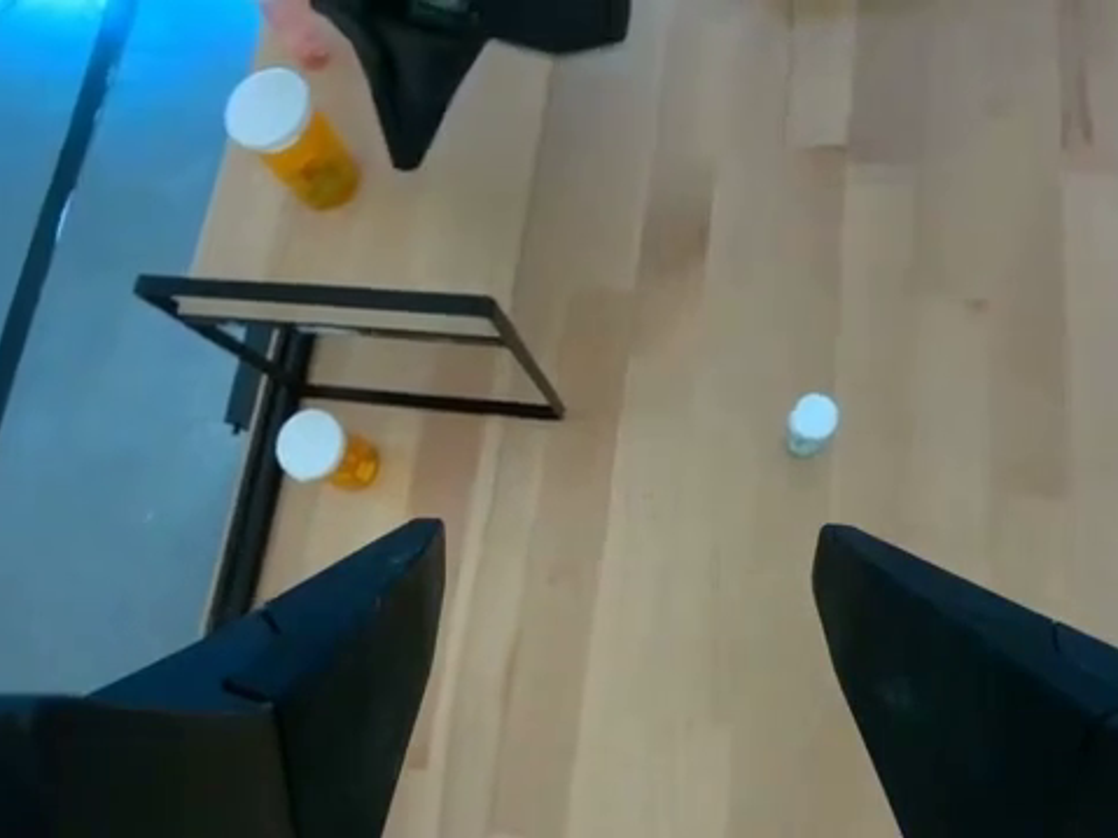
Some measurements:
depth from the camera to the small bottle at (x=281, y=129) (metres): 0.382
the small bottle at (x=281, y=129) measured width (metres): 0.038
